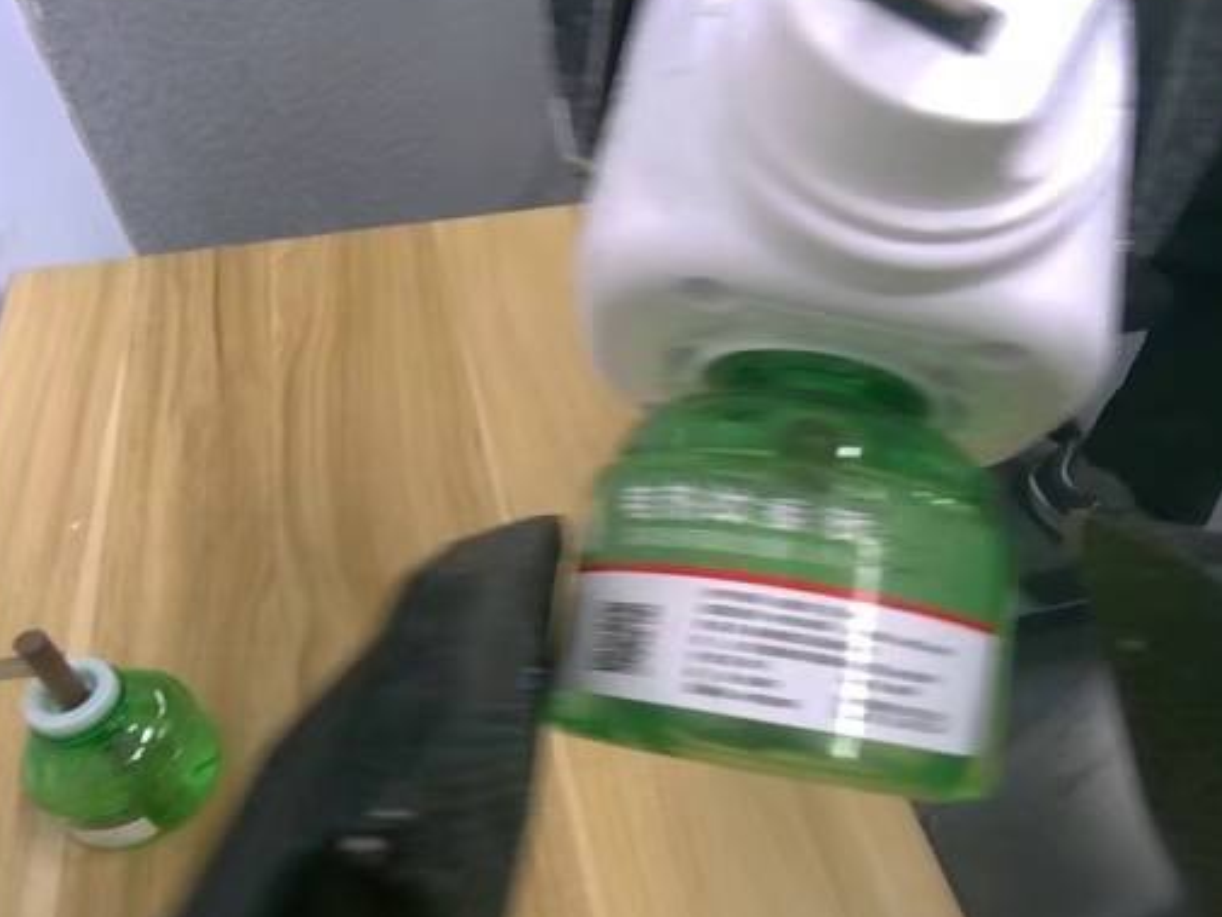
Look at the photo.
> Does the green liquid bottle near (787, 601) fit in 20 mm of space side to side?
no
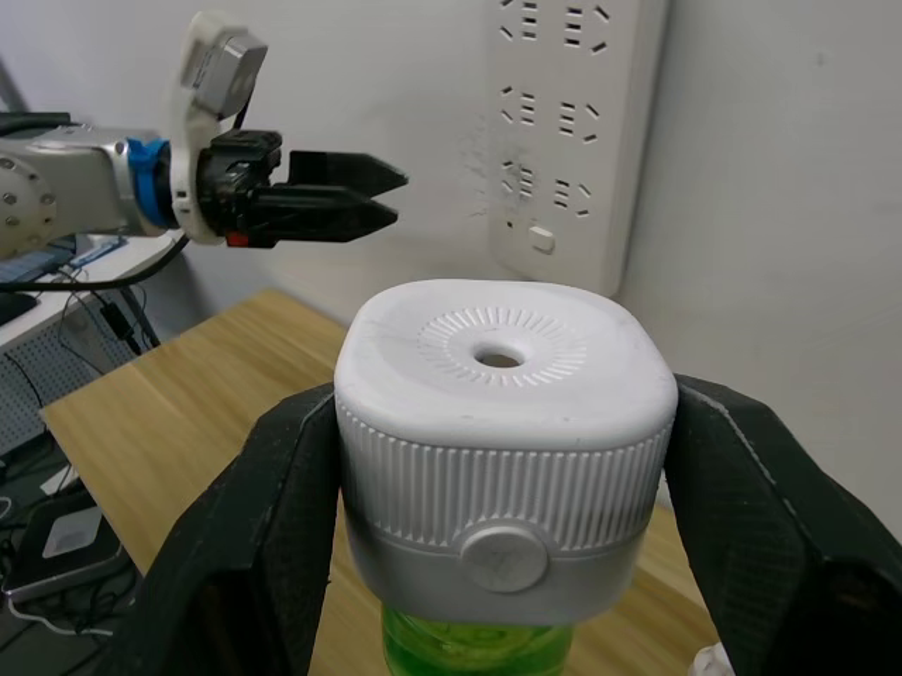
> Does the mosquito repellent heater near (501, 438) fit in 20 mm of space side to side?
no
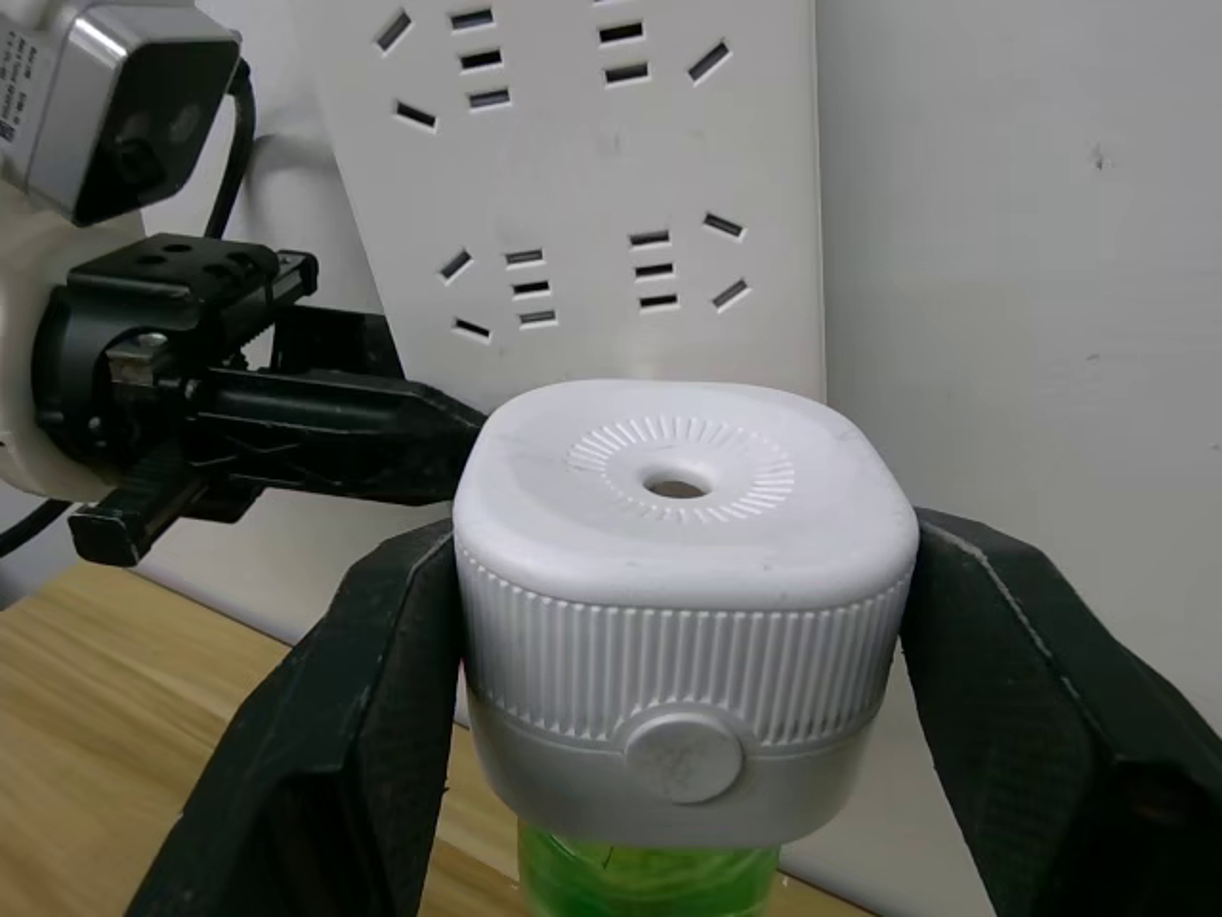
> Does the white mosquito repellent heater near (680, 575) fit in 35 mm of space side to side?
no
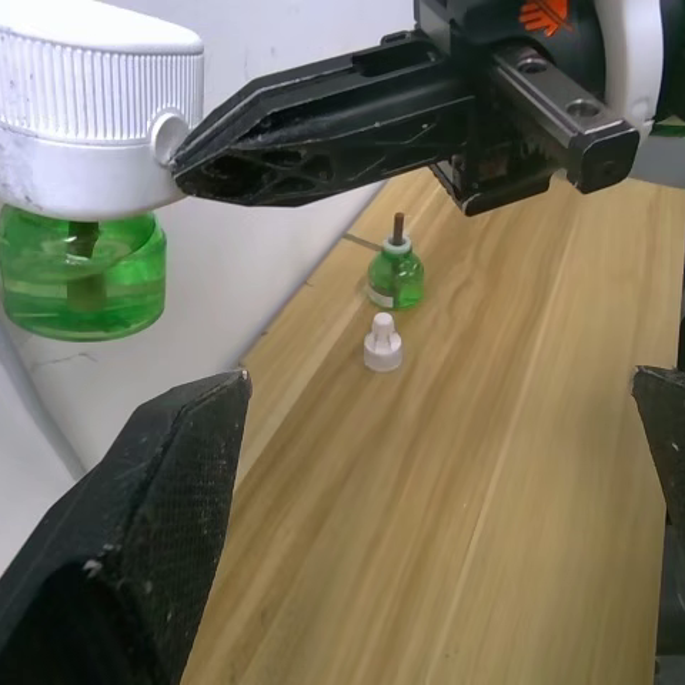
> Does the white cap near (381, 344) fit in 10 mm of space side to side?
no
